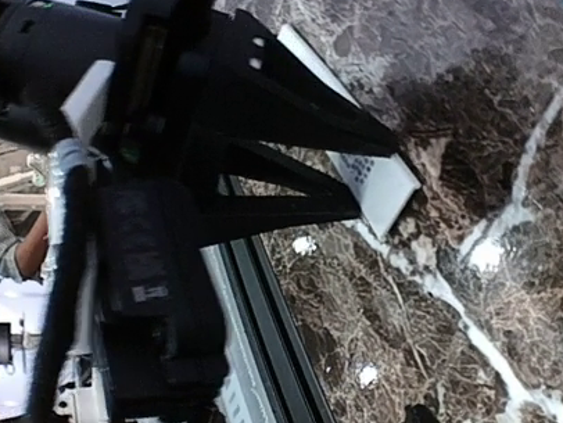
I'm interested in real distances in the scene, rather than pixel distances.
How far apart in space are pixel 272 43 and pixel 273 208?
61 millimetres

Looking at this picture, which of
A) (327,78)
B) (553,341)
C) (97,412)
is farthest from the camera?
(97,412)

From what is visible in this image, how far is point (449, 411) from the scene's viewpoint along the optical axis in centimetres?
14.7

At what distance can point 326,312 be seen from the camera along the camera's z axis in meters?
0.22

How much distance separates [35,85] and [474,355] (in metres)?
0.16

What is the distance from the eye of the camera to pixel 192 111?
0.439 ft

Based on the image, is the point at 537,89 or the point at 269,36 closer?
the point at 537,89

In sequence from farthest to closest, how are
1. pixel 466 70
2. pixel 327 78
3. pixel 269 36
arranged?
pixel 327 78 → pixel 269 36 → pixel 466 70

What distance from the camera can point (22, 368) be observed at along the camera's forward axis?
305.8 centimetres

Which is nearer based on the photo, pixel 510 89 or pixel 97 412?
pixel 510 89

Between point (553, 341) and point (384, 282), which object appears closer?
point (553, 341)

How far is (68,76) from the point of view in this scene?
0.437 ft

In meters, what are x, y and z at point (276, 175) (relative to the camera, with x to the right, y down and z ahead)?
(-0.002, -0.015, 0.198)

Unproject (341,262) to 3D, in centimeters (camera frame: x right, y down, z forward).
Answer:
(2.7, 2.3, 21.1)

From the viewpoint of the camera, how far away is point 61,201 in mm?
91

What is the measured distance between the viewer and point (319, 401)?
0.22 meters

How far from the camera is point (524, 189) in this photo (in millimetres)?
126

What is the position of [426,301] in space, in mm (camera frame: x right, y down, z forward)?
(51, 32, 161)

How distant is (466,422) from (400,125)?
112mm

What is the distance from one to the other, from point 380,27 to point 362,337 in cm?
13.2

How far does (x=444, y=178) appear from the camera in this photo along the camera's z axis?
15.6 cm

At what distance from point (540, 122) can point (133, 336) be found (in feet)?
0.39

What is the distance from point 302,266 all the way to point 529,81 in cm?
14.9
